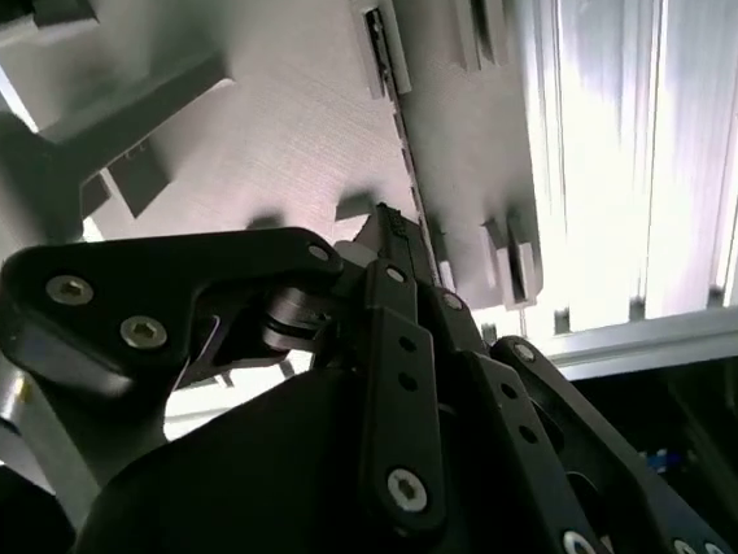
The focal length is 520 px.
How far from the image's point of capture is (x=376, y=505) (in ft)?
0.20

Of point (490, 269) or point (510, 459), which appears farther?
point (490, 269)

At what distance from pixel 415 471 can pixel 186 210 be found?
20.4cm

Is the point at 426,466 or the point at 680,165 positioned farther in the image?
the point at 680,165

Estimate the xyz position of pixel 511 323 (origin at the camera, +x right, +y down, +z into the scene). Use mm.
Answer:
(78, 26, 285)

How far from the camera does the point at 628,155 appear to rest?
0.23 metres

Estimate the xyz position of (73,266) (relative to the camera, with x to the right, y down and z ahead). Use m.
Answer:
(-0.046, -0.002, 0.079)

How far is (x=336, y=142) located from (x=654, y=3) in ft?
0.45

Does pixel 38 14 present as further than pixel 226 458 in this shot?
Yes

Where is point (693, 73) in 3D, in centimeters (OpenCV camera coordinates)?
(13.4, -8.4, 21.3)

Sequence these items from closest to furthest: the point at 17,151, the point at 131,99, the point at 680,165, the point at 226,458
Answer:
the point at 226,458, the point at 17,151, the point at 131,99, the point at 680,165

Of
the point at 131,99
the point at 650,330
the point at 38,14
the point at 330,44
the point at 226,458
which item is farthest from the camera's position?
the point at 650,330

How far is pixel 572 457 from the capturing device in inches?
4.10

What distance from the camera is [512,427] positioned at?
8.7 centimetres

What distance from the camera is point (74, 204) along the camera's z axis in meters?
0.10

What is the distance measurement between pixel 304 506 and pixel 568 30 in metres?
0.21

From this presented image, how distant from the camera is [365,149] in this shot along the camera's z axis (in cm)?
22.5

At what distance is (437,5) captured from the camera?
0.20 meters

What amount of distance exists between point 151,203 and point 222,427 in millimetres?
197

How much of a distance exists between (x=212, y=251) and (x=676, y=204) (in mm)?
230

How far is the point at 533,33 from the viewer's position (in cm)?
20.5

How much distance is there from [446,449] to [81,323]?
6.0 cm

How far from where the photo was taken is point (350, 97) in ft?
0.70
